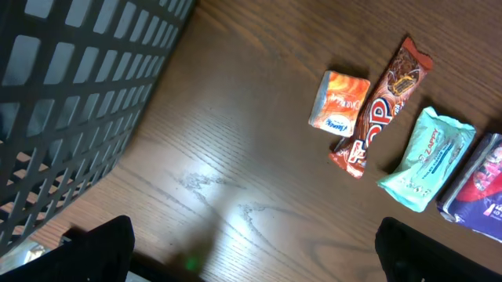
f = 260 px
If the end effector should aim straight at the basket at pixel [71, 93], what in-plane move is needed?
=> The in-plane displacement between the gripper axis and the basket amounts to 12.4 cm to the left and 2.5 cm up.
How far away does the orange packet sit from the point where this was shot?
=> The z-distance from the camera to the orange packet is 31.1 cm.
How far must the arm move sideways so the gripper is aligned with the orange packet?
=> Relative to the jaws, the side-to-side position of the orange packet is 10.7 cm to the right.
remaining end effector advance to the basket?
=> Ignoring sideways offset, the basket is ahead of the fingertips along the gripper's pointing direction by 9.9 cm.
